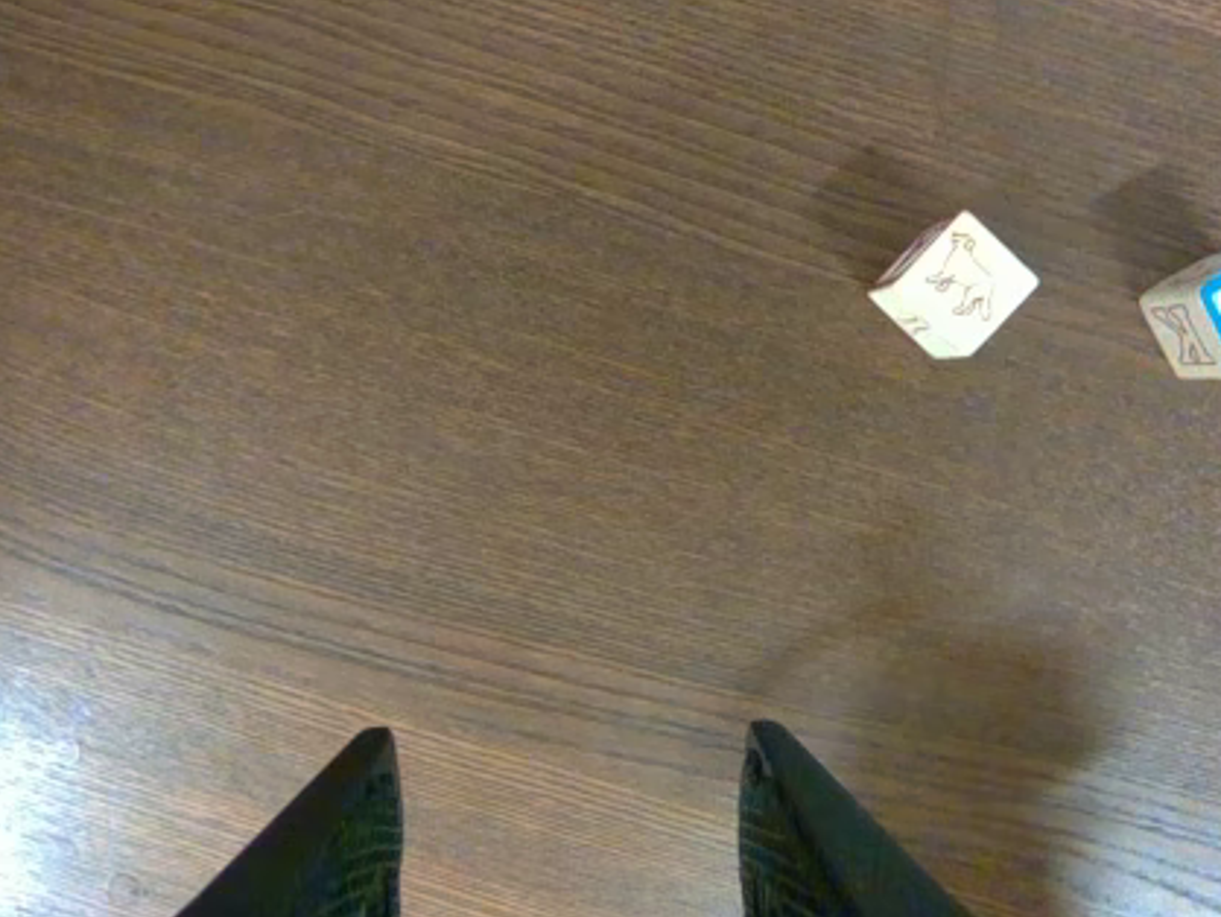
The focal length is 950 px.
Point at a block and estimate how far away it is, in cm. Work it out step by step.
Position in the image: (956, 287)
Edge pixels: (911, 245), (996, 329)
Apparent size = sqrt((996 - 911)**2 + (329 - 245)**2) = 120 px
True size ~ 3.4 cm
Depth = focal length * true size / apparent size = 950 * 3.4 / 120 = 26.9 cm
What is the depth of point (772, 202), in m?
0.299
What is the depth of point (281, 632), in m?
0.312
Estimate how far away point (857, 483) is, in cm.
30.4
